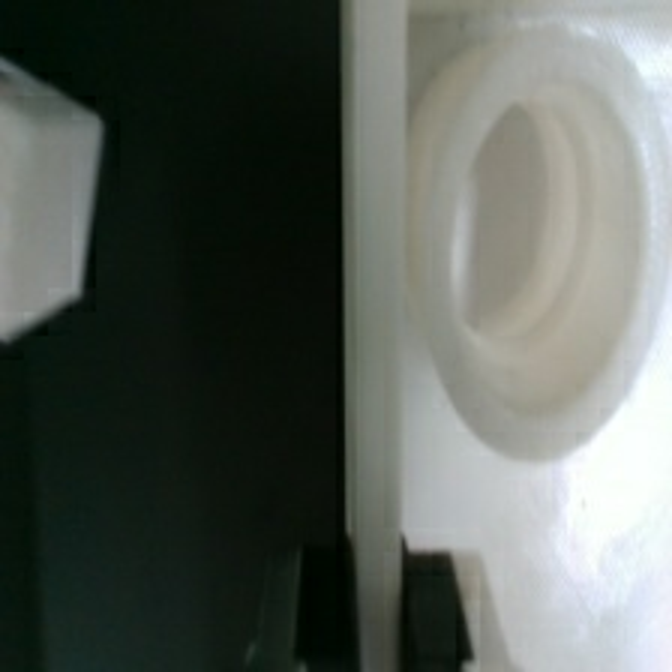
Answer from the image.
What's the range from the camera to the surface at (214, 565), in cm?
15.3 centimetres.
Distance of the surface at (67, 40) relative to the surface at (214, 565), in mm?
98 millimetres.
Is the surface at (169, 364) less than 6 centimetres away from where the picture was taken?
No.
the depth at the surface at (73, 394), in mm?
148 millimetres.
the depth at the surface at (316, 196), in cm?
13.8 centimetres.
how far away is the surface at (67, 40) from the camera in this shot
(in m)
0.135 metres.
